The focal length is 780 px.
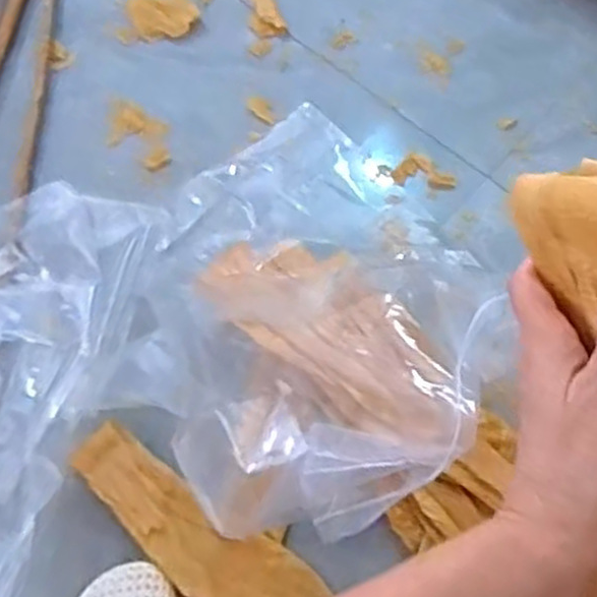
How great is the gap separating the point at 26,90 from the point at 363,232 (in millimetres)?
460

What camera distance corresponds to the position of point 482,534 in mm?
297

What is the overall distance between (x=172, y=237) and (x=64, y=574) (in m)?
0.32

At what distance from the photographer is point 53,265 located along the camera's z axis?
0.85 m

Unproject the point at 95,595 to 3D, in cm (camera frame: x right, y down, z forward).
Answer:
(-15.5, 23.2, 73.4)

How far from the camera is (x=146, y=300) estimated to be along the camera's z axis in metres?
0.83

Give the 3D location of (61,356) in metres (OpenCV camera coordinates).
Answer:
(-0.192, 0.042, 0.725)

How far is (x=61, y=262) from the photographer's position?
852mm

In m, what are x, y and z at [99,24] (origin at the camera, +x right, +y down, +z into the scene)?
(-0.247, -0.345, 0.991)

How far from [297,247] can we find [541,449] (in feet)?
1.73

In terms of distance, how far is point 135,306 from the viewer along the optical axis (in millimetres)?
833

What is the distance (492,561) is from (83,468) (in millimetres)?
546

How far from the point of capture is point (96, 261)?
82.8 centimetres

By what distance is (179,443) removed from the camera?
66.2 centimetres

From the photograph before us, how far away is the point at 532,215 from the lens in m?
0.34

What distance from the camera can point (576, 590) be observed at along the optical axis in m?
0.29
